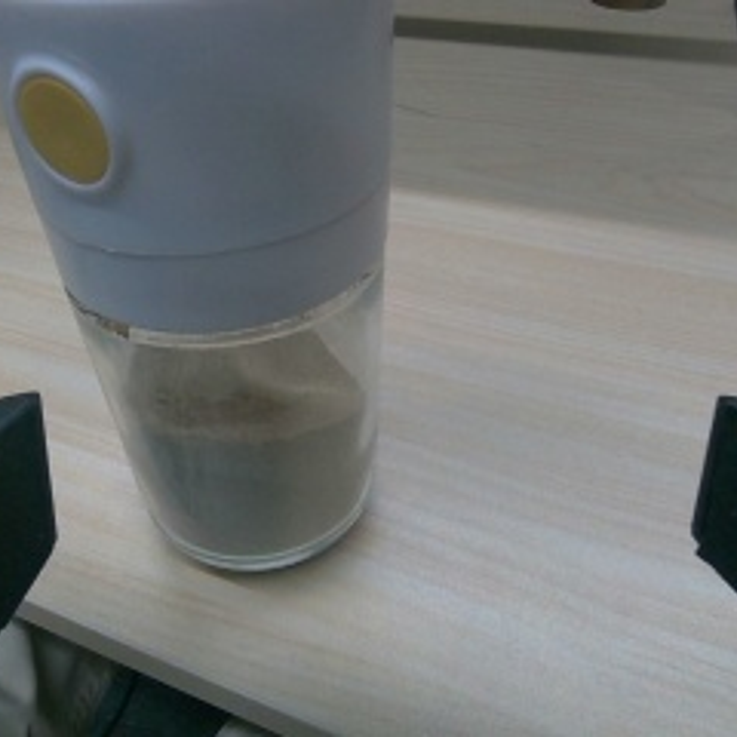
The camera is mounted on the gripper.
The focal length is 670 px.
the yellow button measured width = 1.2 centimeters
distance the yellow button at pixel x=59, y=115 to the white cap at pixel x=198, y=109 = 1.5 centimeters
